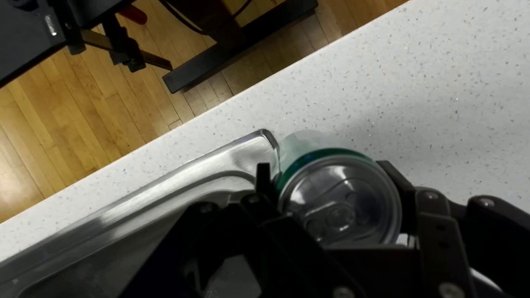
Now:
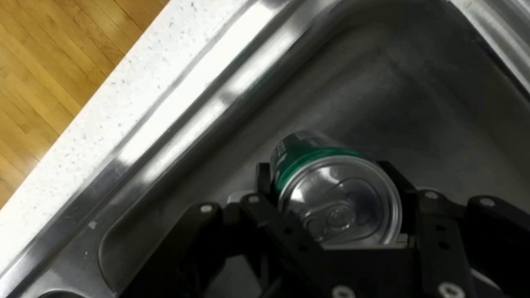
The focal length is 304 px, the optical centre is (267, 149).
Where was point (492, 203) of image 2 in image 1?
on the gripper
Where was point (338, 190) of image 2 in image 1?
moved
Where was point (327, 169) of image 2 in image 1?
moved
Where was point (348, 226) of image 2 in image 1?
moved
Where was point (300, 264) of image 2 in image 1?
on the gripper
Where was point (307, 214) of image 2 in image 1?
moved
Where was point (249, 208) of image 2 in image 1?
on the gripper
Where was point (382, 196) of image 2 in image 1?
on the gripper
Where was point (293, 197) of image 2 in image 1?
moved
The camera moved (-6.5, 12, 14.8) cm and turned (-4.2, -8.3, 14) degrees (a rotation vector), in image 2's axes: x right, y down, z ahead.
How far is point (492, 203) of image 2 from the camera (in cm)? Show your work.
Same point in image 1: it moves with the camera, so can't triangulate
Depth: about 11.6 cm
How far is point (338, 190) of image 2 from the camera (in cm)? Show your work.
Same point in image 1: it moved, so can't triangulate
Depth: about 13.8 cm
